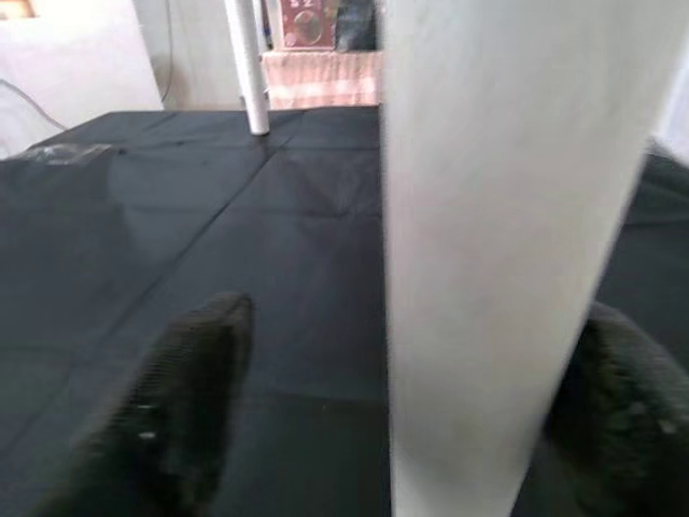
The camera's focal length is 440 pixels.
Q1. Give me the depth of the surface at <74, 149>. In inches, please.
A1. 21.3 in.

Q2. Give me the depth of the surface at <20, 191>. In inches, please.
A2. 17.1 in.

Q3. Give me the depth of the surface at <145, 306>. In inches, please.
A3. 10.4 in.

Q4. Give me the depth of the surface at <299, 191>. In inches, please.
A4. 15.7 in.

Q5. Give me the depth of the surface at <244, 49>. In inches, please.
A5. 19.7 in.

